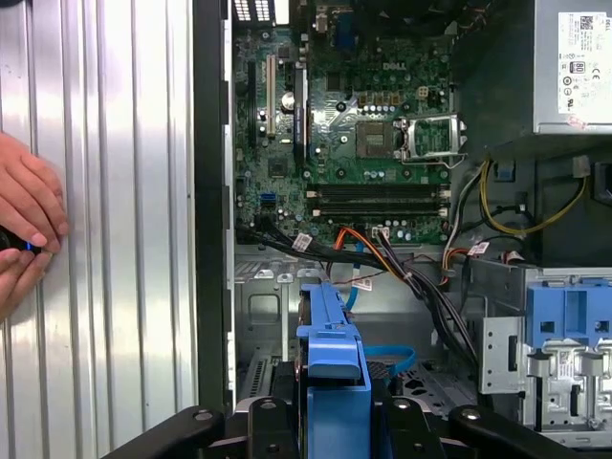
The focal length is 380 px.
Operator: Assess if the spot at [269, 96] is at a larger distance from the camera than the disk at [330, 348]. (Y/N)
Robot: Y
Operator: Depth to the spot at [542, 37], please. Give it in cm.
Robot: 29.0 cm
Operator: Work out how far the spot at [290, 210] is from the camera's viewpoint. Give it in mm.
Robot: 428 mm
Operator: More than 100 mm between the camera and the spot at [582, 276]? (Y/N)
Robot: Y
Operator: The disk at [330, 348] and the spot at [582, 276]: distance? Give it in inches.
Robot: 10.3 in
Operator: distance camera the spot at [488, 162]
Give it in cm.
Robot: 42.1 cm
